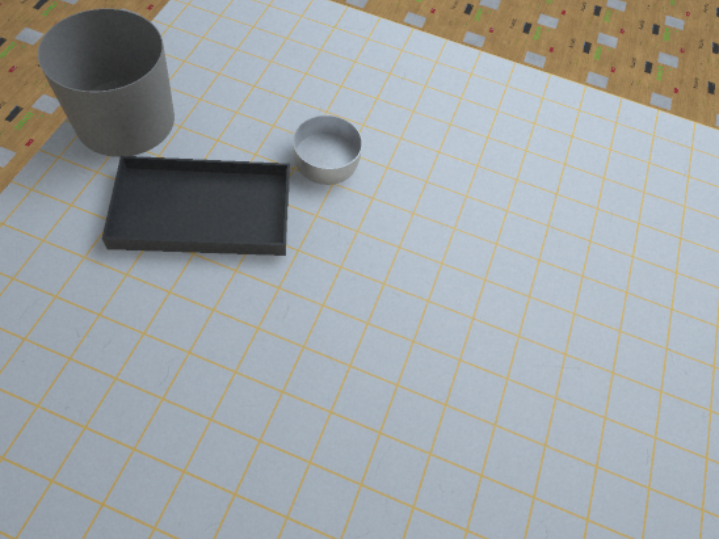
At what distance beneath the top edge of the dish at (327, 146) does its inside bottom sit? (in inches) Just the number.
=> 1
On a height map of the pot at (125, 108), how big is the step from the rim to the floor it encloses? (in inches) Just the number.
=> 4
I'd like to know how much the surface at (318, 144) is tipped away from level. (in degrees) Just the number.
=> 0
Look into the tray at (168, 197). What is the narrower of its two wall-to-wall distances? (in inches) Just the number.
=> 4
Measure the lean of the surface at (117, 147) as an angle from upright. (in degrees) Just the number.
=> 3
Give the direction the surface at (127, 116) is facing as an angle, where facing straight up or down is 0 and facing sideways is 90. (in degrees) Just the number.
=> 87
